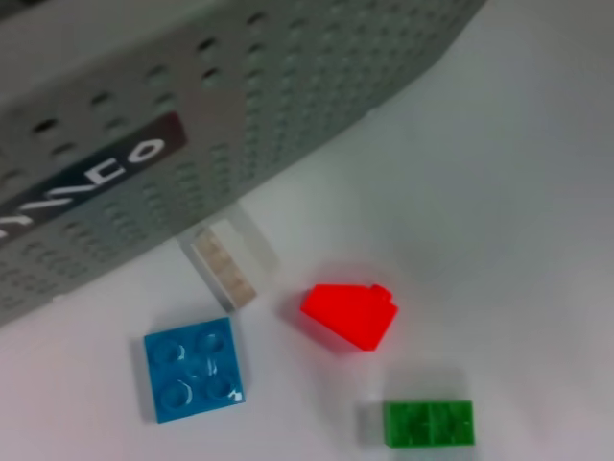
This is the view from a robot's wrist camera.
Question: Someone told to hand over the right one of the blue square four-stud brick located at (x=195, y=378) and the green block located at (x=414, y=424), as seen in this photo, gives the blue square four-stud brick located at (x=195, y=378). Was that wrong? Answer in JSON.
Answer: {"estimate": "yes"}

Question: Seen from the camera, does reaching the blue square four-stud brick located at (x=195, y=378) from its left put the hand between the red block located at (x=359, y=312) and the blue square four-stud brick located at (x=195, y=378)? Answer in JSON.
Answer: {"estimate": "no"}

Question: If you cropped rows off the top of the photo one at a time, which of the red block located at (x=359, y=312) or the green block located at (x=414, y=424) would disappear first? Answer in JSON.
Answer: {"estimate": "the red block"}

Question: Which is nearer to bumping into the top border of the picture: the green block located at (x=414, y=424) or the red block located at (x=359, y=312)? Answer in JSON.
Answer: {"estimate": "the red block"}

